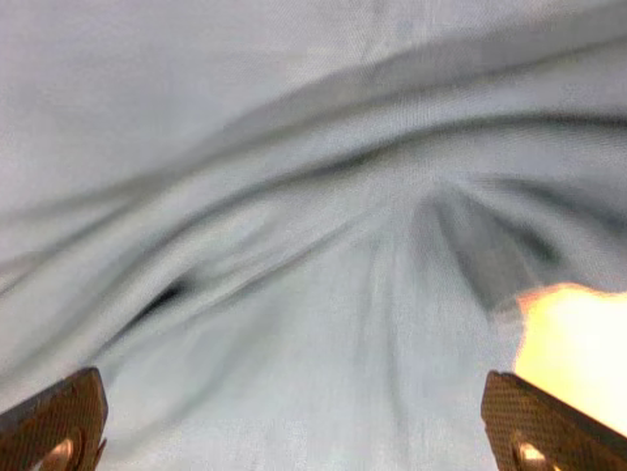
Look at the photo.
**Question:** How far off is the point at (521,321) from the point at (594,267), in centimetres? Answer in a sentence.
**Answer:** The estimated distance from the point at (521,321) to the point at (594,267) is 3.9 centimetres.

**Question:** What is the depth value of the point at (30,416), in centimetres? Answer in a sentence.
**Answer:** The camera sees the point at (30,416) at a depth of 6.7 centimetres.

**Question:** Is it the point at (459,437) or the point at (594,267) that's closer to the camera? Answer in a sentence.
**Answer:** Of the point at (459,437) and the point at (594,267), the one in front from the camera's view is the point at (594,267).

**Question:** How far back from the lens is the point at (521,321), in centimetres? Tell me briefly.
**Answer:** The depth of the point at (521,321) is 19.9 centimetres.

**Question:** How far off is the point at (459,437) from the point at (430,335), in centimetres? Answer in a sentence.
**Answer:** The point at (430,335) and the point at (459,437) are 6.3 centimetres apart.

